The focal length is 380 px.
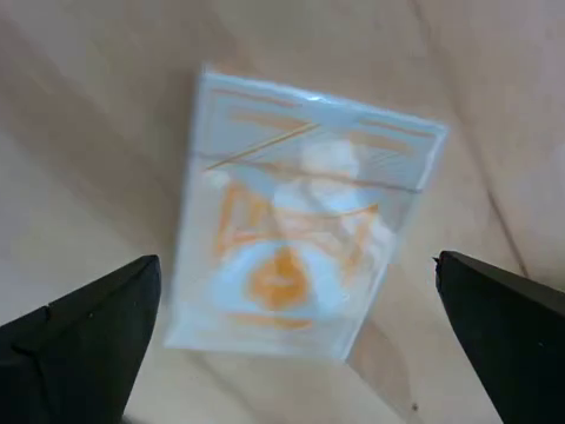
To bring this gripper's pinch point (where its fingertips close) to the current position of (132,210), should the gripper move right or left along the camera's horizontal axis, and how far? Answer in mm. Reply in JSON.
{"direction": "left", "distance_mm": 56}

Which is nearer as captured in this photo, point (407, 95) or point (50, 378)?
point (50, 378)

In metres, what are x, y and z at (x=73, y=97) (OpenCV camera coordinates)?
(-0.058, -0.032, 0.104)

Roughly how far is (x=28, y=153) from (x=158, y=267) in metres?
0.053

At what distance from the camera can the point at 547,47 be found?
112mm

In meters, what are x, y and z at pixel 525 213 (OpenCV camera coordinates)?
(0.087, 0.001, 0.139)

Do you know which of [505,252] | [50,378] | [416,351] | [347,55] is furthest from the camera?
[416,351]

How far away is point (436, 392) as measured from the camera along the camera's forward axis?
7.24 inches

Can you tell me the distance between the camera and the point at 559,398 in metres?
0.070

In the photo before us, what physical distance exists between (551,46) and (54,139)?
0.147m

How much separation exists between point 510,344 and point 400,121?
6.6 cm

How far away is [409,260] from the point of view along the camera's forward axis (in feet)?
0.473

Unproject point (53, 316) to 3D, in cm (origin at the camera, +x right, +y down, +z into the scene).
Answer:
(-4.2, 1.9, 6.8)

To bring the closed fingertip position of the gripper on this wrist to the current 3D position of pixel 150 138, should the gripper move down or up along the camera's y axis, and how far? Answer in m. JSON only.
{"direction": "up", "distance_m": 0.040}

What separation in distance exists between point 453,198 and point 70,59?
0.412ft

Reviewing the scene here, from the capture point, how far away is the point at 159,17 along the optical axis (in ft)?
0.320

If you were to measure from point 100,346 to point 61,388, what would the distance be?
0.46 inches

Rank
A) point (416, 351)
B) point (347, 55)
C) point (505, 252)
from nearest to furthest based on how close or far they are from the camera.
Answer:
point (347, 55)
point (505, 252)
point (416, 351)

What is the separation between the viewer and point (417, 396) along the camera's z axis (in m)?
0.184

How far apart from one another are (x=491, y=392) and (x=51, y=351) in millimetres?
91

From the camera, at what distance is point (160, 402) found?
16.8cm

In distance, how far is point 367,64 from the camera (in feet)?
0.357

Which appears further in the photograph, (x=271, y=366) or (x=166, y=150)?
(x=271, y=366)

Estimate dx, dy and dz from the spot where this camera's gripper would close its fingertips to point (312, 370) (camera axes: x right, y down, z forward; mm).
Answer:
(5, 51, 59)

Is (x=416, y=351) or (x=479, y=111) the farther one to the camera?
(x=416, y=351)

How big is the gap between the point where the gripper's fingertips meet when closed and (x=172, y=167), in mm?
53

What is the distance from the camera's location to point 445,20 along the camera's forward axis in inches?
4.15
